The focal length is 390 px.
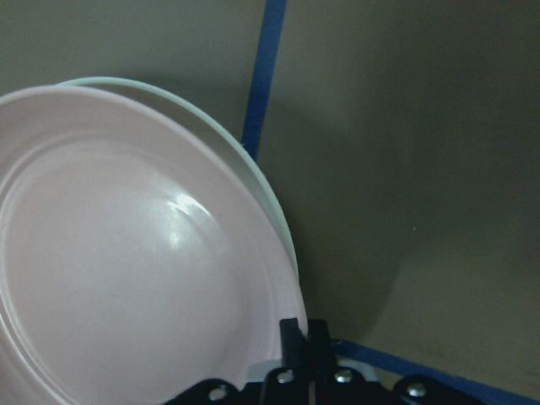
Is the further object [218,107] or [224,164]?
[218,107]

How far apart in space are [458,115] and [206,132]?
0.374 ft

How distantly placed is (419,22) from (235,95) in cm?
9.1

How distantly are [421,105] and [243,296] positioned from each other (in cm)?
11.8

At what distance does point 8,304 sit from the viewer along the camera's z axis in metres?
0.21

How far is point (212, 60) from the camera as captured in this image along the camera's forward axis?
198 millimetres

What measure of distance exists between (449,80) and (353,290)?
110mm

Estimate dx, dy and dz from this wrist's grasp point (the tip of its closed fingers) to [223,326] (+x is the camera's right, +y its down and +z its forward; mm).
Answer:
(-35, -1, 22)

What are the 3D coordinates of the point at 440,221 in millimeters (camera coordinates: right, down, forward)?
(80, 8, 186)

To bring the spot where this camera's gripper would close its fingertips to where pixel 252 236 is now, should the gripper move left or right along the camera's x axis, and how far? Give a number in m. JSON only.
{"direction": "left", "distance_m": 0.021}

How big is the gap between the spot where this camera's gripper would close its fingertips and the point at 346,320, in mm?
55

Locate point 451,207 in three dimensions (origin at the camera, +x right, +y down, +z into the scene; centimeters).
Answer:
(8.4, 0.2, 18.3)

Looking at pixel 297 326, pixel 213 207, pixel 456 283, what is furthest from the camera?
pixel 456 283

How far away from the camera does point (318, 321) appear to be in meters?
0.15

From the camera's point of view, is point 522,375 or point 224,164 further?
point 522,375

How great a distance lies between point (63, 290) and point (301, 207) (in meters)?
0.13

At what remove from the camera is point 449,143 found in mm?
178

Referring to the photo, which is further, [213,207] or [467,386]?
[467,386]

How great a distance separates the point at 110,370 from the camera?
202 millimetres

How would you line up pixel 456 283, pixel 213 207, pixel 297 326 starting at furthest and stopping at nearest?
pixel 456 283 → pixel 213 207 → pixel 297 326

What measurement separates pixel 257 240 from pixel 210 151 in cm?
4.2

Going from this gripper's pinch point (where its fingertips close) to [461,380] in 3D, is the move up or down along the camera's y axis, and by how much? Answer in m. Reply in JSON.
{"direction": "down", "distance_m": 0.033}

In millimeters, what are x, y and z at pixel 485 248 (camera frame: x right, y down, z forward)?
(100, 21, 183)

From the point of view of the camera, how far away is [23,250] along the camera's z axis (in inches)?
7.81

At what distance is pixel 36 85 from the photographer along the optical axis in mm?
229

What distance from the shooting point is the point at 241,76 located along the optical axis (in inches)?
7.69

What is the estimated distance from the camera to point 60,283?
0.20m
